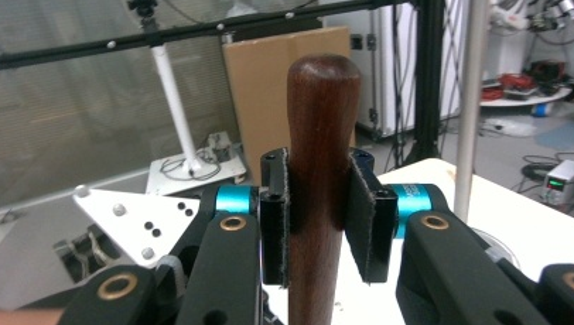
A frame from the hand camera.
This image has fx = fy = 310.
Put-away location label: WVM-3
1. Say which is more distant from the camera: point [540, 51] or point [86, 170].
point [540, 51]
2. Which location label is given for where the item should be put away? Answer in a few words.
WVM-3
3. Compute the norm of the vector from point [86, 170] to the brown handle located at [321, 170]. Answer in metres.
2.87 m
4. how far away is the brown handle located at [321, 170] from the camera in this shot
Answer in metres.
0.09 m
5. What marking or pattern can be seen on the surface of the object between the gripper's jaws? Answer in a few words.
Dark wood grain streaks
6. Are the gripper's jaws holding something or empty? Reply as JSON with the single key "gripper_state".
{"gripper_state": "holding something"}
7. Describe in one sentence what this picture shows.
A black gripper with teal bands holds a rounded, dark brown wooden rod upright in a workshop or lab-like room, with a cardboard panel, metal poles and cables in the background.
